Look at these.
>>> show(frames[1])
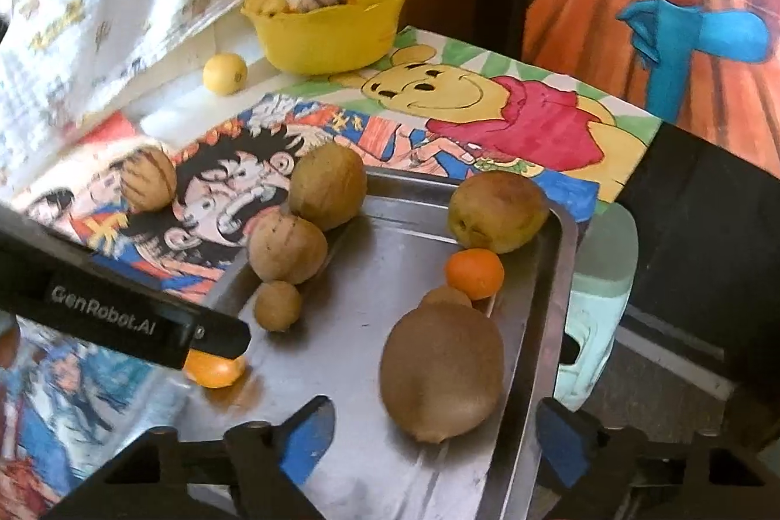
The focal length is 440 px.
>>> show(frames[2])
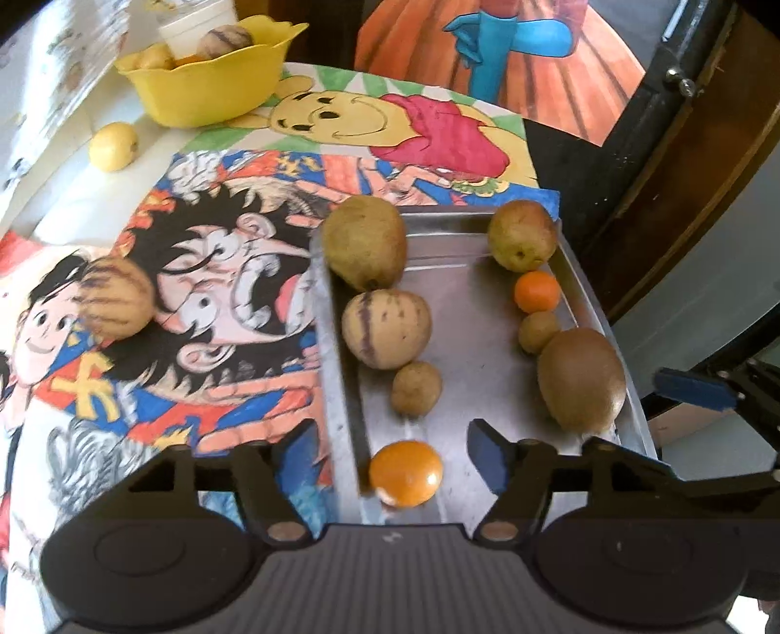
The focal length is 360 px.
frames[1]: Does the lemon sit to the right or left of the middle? Left
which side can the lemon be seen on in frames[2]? Left
